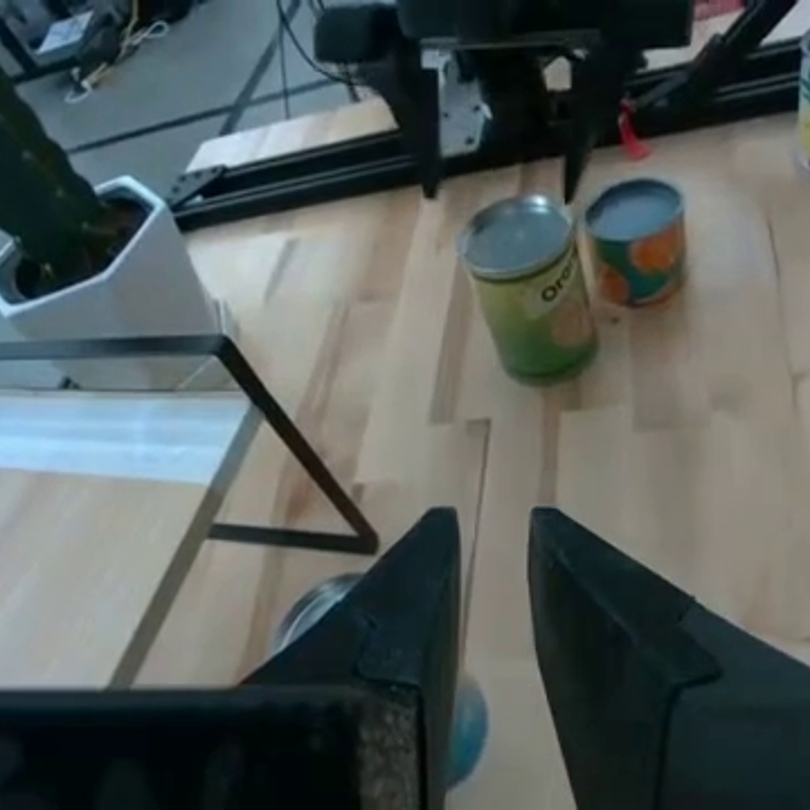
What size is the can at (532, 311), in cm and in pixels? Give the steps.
Physical size ~ 11.2 cm
Opposite edges: (507, 201), (548, 381)
Size in the image = sqrt((548 - 507)**2 + (381 - 201)**2) = 185 px
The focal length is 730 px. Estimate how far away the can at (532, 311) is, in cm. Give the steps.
Depth = focal length * physical size / size in the image = 730 * 11.2 / 185 = 44.2 cm
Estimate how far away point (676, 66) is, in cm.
61.9
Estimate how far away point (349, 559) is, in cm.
43.2
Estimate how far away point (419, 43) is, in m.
0.375
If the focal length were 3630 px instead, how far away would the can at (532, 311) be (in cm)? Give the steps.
Depth = focal length * physical size / size in the image = 3630 * 11.2 / 185 = 219.8 cm
